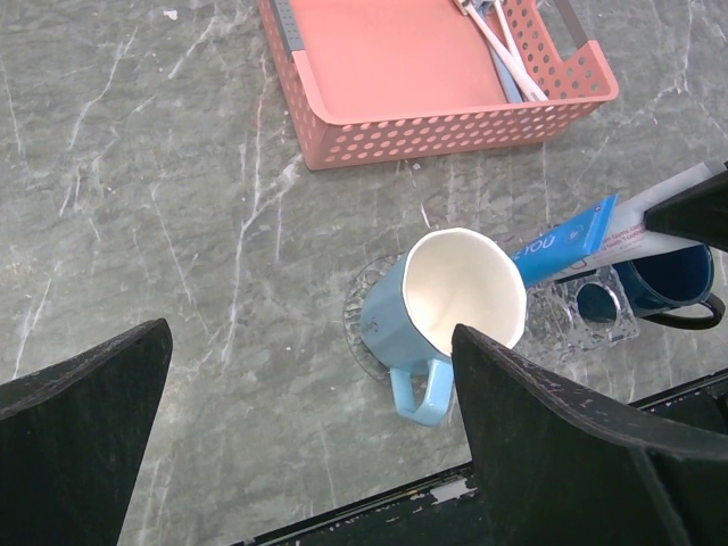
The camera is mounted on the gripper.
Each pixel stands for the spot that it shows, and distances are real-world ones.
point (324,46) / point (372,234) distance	0.19 m
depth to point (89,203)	0.35 m
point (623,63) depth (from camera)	0.61 m
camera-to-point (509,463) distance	0.10 m
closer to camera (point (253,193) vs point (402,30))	Point (253,193)
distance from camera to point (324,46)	0.47 m
